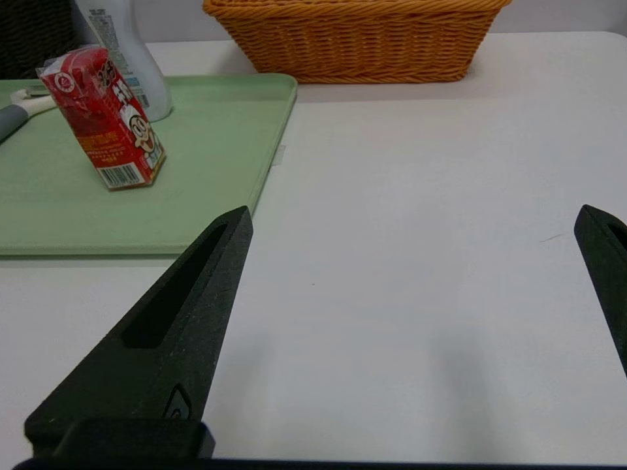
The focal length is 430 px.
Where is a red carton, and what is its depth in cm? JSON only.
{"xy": [98, 103], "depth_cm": 27.5}
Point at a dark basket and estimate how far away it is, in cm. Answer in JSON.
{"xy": [14, 33], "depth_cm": 44.0}
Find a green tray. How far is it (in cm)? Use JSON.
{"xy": [36, 207], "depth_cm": 30.7}
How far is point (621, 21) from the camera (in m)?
0.55
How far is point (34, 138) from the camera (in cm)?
38.2
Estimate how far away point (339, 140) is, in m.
0.37
